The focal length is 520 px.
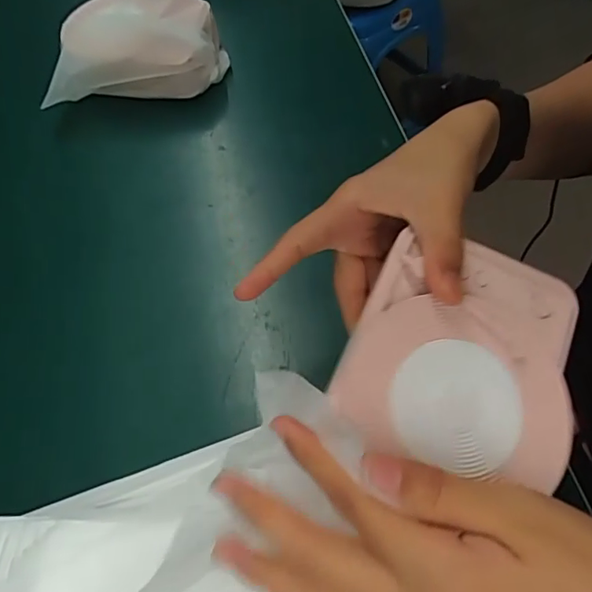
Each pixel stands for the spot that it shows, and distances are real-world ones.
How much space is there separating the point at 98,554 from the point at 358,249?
0.21 m

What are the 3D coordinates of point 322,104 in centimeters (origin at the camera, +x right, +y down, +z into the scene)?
(2.7, -19.0, 49.5)

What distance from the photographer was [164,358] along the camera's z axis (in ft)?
1.63

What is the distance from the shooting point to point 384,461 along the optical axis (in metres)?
0.19

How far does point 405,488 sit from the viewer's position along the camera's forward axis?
0.19 meters

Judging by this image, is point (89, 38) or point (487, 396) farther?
point (89, 38)

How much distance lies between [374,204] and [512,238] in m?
0.47

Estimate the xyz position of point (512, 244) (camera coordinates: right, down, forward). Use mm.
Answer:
(286, -69, 662)

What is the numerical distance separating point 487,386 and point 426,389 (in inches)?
1.06

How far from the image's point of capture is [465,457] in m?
0.23

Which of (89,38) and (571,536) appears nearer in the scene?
(571,536)

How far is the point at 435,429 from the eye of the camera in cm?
23.3

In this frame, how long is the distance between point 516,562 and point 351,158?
0.35m

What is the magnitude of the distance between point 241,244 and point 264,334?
0.08 meters

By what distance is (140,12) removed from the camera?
46.0 centimetres

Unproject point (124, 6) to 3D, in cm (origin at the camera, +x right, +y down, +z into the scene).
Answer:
(-16.0, -27.1, 46.8)

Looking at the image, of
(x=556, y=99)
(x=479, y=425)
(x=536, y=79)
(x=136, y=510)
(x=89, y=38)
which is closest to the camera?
(x=479, y=425)

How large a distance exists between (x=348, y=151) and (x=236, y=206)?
0.12 metres

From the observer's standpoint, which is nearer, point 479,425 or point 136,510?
point 479,425

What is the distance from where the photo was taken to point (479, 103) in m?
0.31

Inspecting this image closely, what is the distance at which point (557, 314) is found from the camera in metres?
0.25

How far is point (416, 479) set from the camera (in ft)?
0.62

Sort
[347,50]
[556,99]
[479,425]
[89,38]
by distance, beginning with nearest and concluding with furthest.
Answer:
1. [479,425]
2. [556,99]
3. [89,38]
4. [347,50]
